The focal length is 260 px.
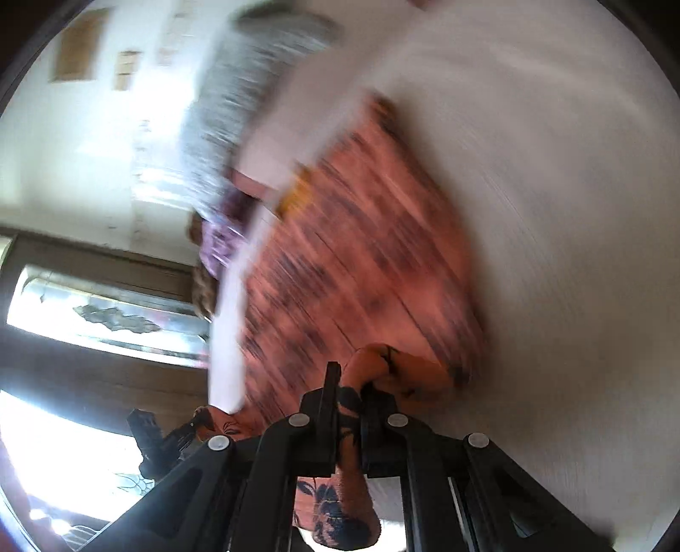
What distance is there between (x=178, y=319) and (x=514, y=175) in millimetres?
1497

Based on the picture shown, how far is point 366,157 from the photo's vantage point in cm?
28.4

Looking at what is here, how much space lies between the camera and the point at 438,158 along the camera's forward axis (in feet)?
0.72

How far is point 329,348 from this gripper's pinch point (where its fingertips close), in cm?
13.7

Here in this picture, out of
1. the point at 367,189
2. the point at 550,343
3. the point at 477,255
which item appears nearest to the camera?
the point at 550,343

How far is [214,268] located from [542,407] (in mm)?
987

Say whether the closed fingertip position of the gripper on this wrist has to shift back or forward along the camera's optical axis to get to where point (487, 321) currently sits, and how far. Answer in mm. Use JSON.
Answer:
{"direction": "forward", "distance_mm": 32}

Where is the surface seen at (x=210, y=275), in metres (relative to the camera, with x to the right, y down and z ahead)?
(-0.510, -0.081, 0.903)

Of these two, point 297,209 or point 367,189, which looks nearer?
point 367,189

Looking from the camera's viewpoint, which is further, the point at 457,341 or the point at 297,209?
the point at 297,209

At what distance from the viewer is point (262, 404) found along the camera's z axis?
1.241 ft

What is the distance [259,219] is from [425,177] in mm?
585

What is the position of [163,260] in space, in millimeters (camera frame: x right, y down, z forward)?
(-1037, -210, 1228)

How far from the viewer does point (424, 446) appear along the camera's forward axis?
0.200ft

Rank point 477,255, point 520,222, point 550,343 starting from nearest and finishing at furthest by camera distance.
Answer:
point 550,343
point 520,222
point 477,255

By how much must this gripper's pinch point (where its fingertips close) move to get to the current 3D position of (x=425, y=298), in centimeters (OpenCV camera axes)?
(5.7, -3.5, 5.3)

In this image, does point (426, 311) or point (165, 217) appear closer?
point (426, 311)

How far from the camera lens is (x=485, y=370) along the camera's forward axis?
0.15 m

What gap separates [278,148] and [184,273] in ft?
3.46

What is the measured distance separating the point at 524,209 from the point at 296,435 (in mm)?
192

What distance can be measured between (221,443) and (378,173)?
27.2 cm

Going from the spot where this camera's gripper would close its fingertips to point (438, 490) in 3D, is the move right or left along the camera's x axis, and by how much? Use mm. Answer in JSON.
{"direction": "right", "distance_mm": 20}

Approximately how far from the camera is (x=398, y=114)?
0.28m

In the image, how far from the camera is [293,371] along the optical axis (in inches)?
12.31

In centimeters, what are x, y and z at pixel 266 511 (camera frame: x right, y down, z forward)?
(-1.7, 4.5, 4.0)

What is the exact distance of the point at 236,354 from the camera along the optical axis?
629 mm

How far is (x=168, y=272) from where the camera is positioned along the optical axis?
4.047 ft
